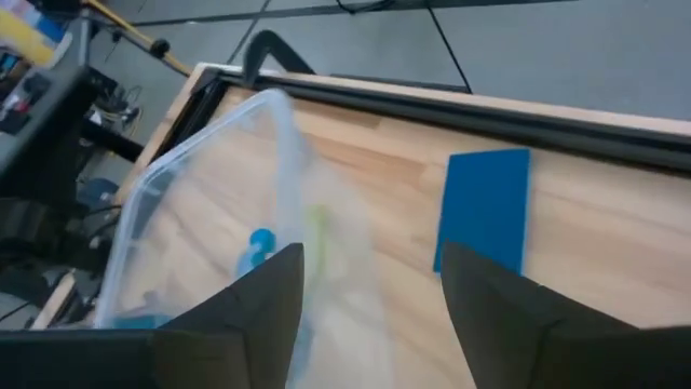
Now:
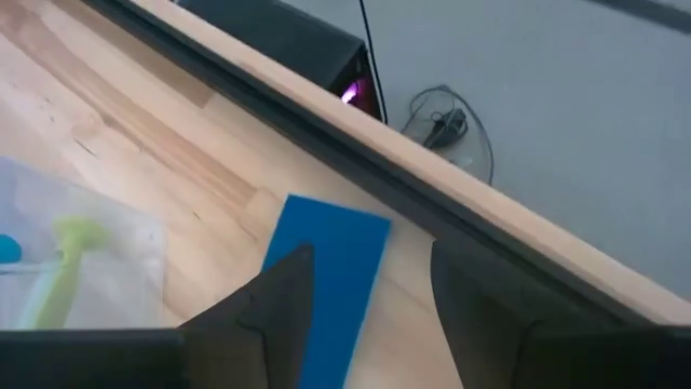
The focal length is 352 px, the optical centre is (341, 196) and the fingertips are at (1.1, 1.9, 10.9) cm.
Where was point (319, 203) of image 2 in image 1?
[472, 154]
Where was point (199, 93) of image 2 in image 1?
[372, 121]
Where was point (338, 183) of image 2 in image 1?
[482, 141]
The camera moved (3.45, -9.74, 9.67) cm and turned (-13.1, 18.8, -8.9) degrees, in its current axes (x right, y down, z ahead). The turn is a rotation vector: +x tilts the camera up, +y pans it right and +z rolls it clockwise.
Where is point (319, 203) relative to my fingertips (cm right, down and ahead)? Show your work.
Same point in image 1: (472, 154)
Lens distortion: small
Corrected for the turn = (472, 154) rotated by (13.1, -18.8, 8.9) degrees = (365, 86)
Shift in y = 86 - 203 = -117 px
Pixels from centre = 86 - 196 = -110 px
Depth = (focal length * move down - pixels from centre * move ahead) / shift = (352 * (-9.74) - (-110) * 9.67) / (-117) = (-3428.48 - (-1063.7)) / (-117) = -2364.78 / (-117) = 20.2 cm
Right of the camera = (x - centre x) * depth / focal length = (319 - 341) * 20.2 / 352 = -1.3 cm
Down from the camera = (y - centre y) * depth / focal length = (203 - 196) * 20.2 / 352 = 0.4 cm
From the fingertips = (right, down, depth) - fingertips = (-1.3, 0.4, 20.2) - (1.1, 1.9, 10.9) = (-2.4, -1.5, 9.3) cm
If I closed now, would that point be between the fingertips? no
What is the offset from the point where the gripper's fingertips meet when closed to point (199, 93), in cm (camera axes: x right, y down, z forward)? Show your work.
Same point in image 1: (372, 121)
Lens distortion: small
Corrected for the turn = (372, 121) rotated by (13.1, -18.8, 8.9) degrees = (272, 25)
Shift in x = 272 - 199 = 73 px
Pixels from centre = 272 - 341 = -69 px
Depth = (focal length * move right - pixels from centre * move ahead) / shift = (352 * 3.45 - (-69) * 9.67) / 73 = (1214.4 - (-667.23)) / 73 = 1881.63 / 73 = 25.8 cm
Right of the camera = (x - centre x) * depth / focal length = (199 - 341) * 25.8 / 352 = -10.4 cm
Down from the camera = (y - centre y) * depth / focal length = (93 - 196) * 25.8 / 352 = -7.5 cm
From the fingertips = (right, down, depth) - fingertips = (-10.4, -7.5, 25.8) - (1.1, 1.9, 10.9) = (-11.5, -9.4, 14.9) cm
If I closed now, would that point be between the fingertips? no
